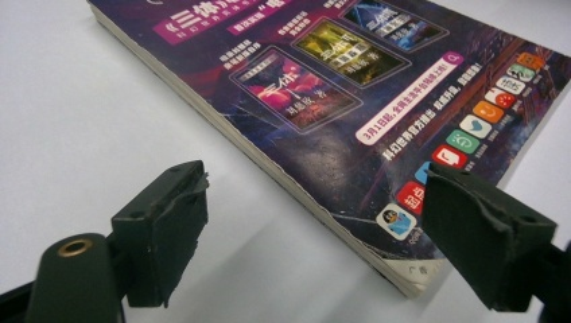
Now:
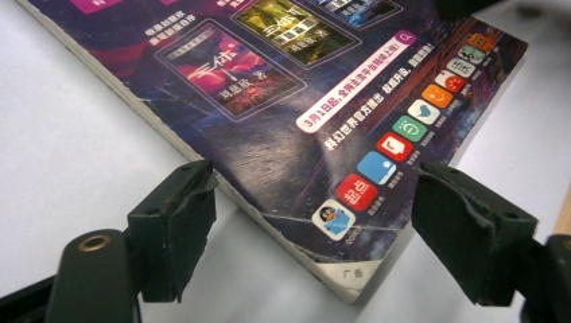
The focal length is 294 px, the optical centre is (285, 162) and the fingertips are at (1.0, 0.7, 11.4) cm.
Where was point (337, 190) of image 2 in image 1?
[397, 195]
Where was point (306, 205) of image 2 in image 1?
[370, 208]
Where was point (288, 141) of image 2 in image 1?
[350, 152]
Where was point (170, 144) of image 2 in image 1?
[243, 153]
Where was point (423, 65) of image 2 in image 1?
[472, 83]
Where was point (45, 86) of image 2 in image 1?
[138, 105]
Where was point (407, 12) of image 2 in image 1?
[453, 35]
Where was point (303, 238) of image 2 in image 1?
[370, 237]
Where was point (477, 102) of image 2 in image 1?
[529, 118]
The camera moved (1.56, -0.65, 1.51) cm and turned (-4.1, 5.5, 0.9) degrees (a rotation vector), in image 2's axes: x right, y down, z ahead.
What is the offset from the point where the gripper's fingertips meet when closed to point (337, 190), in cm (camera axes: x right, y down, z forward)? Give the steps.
Same point in image 1: (397, 195)
Lens distortion: small
Without the rotation = (397, 195) rotated by (4.1, -5.5, -0.9) degrees = (366, 172)
Shift in x = 366 - 337 = 29 px
Pixels from centre = 366 - 285 = 81 px
Depth = (focal length * move right - pixels from centre * move ahead) / shift = (294 * 1.56 - 81 * 1.51) / 29 = (458.64 - 122.31) / 29 = 336.33 / 29 = 11.6 cm
Right of the camera = (x - centre x) * depth / focal length = (337 - 285) * 11.6 / 294 = 2.1 cm
Down from the camera = (y - centre y) * depth / focal length = (190 - 162) * 11.6 / 294 = 1.1 cm
Offset = (right, down, depth) - fingertips = (2.1, 1.1, 11.6) - (1.0, 0.7, 11.4) = (1.1, 0.4, 0.2) cm
Between the fingers? yes
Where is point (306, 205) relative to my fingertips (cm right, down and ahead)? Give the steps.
Same point in image 1: (370, 208)
Lens distortion: small
Without the rotation = (370, 208) rotated by (4.1, -5.5, -0.9) degrees = (340, 185)
Shift in x = 340 - 306 = 34 px
Pixels from centre = 340 - 285 = 55 px
Depth = (focal length * move right - pixels from centre * move ahead) / shift = (294 * 1.56 - 55 * 1.51) / 34 = (458.64 - 83.05) / 34 = 375.59 / 34 = 11.0 cm
Right of the camera = (x - centre x) * depth / focal length = (306 - 285) * 11.0 / 294 = 0.8 cm
Down from the camera = (y - centre y) * depth / focal length = (205 - 162) * 11.0 / 294 = 1.6 cm
Offset = (right, down, depth) - fingertips = (0.8, 1.6, 11.0) - (1.0, 0.7, 11.4) = (-0.2, 0.9, -0.4) cm
Between the fingers? yes
